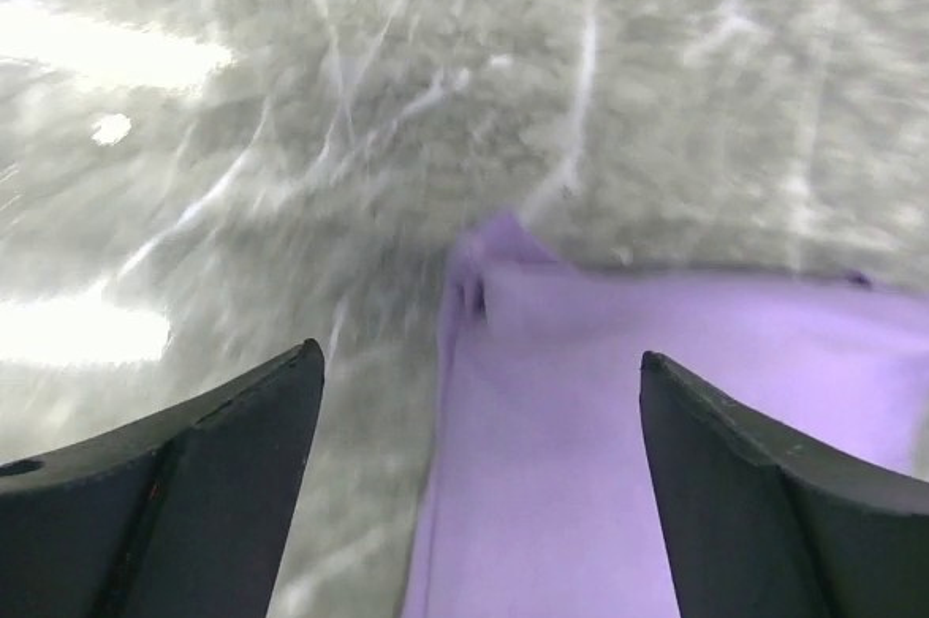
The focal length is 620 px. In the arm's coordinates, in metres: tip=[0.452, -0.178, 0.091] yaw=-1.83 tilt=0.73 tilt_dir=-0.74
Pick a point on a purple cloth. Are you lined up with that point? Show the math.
Purple cloth: at (540, 566)
Where the gripper would land, going straight down: (404, 289)
Offset right in the image ≈ 0.059 m
Offset up in the image ≈ -0.134 m
Image right, in the arm's axes = (cos(yaw), sin(yaw)) = (cos(-1.83), sin(-1.83)) = (-0.256, -0.967)
Image up, in the arm's axes = (-sin(yaw), cos(yaw)) = (0.967, -0.256)
Move = offset right × image right + offset up × image up = 0.059 × (-0.256, -0.967) + (-0.134) × (0.967, -0.256) = (-0.145, -0.023) m
Goal = tip + move = (0.452, -0.178) + (-0.145, -0.023) = (0.307, -0.201) m
Length of the move = √((-0.145)² + (-0.023)²) = 0.147 m
Lined up (within 0.02 m)? 0.147 ≥ 0.02, so no
